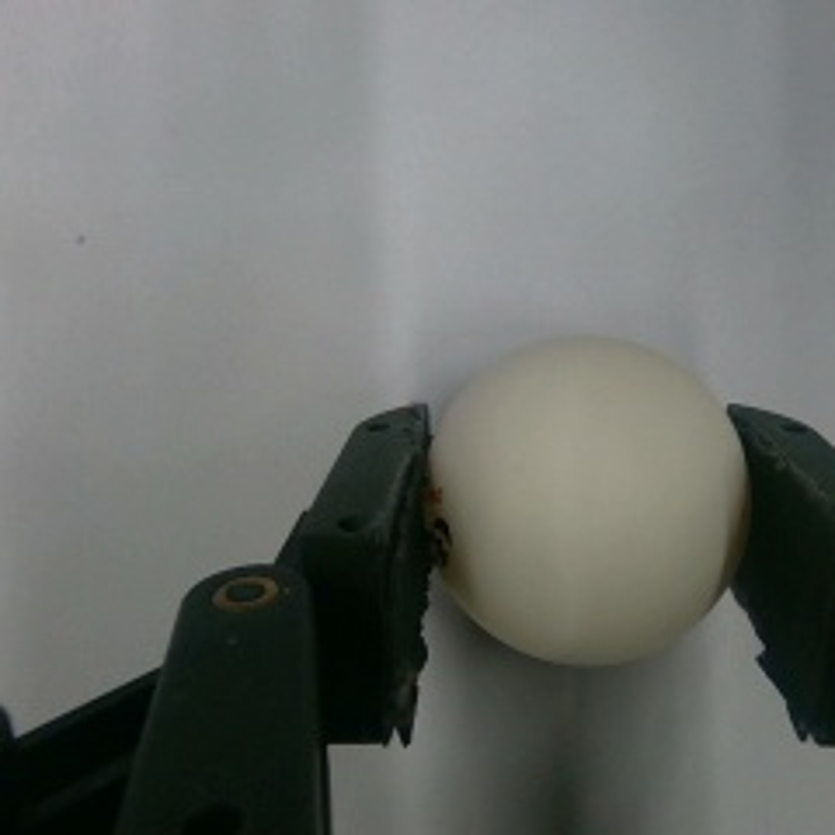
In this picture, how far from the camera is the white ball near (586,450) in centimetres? 7 centimetres
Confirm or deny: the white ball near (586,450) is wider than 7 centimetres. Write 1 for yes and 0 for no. 0
